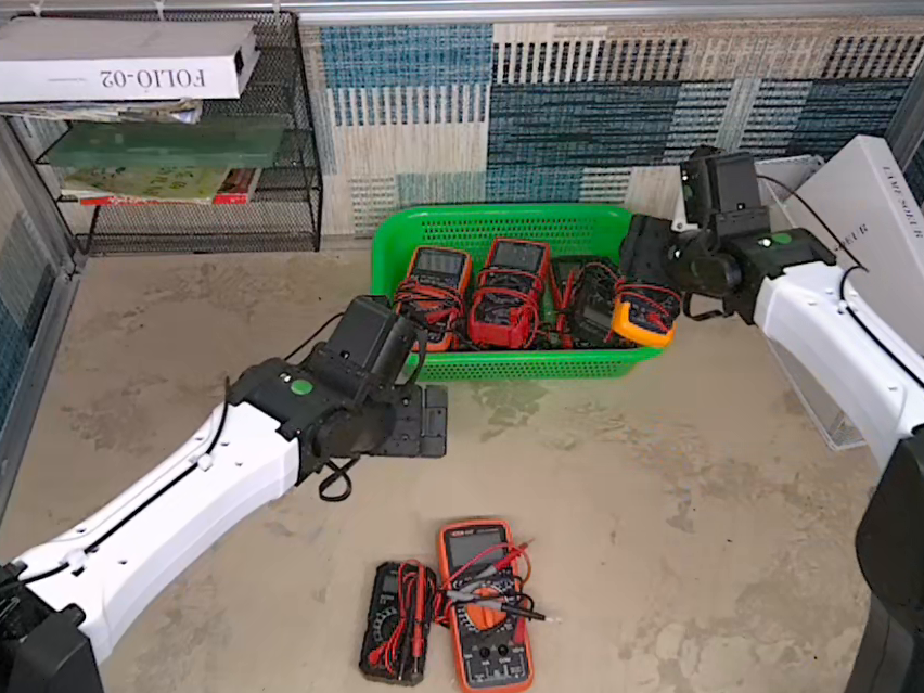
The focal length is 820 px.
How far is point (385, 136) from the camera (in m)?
1.14
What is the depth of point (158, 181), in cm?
102.2
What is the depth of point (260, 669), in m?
0.85
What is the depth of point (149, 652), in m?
0.85
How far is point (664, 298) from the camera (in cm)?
89.3
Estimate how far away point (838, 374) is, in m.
0.58
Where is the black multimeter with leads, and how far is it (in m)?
(405, 595), 0.855 m
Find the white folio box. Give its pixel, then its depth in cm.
(222, 52), 80.9 cm
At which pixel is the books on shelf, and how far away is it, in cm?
(95, 161), 94.2 cm
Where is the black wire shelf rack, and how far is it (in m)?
(243, 175), 1.061 m
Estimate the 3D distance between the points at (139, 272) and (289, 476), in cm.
75.5
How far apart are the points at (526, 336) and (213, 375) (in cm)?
41.4
